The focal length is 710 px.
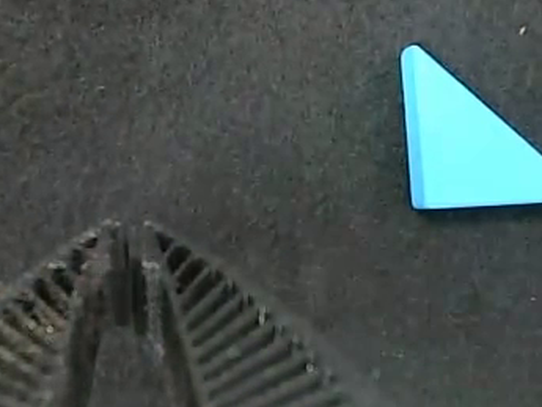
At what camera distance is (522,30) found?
0.164m

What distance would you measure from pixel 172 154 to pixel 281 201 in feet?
0.085

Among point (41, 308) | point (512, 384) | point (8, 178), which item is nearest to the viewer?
point (41, 308)

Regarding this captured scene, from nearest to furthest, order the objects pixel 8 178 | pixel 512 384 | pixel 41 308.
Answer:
1. pixel 41 308
2. pixel 8 178
3. pixel 512 384

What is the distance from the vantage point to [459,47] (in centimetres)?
16.1

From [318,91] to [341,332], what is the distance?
0.170 feet

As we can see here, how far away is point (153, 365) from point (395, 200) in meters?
0.063

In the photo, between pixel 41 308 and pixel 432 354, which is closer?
pixel 41 308

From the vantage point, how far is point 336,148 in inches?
6.18

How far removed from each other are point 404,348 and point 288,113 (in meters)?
0.056

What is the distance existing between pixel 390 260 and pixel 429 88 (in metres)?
0.037

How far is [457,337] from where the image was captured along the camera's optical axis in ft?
0.534

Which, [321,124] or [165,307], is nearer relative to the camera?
[165,307]

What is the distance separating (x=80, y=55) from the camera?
0.147m

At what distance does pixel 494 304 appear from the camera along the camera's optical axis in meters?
0.164

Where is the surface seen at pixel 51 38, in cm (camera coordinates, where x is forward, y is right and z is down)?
(14.6, -4.6, -3.5)

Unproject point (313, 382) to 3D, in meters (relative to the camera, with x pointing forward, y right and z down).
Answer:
(0.096, 0.005, 0.023)

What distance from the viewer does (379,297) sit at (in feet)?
0.523

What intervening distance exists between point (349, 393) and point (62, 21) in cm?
9.7

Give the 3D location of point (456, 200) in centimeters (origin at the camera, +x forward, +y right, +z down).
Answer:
(15.3, 3.8, -0.1)

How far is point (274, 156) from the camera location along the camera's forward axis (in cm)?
15.5

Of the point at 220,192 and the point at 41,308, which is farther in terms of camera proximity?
the point at 220,192

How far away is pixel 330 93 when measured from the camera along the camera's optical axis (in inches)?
6.16
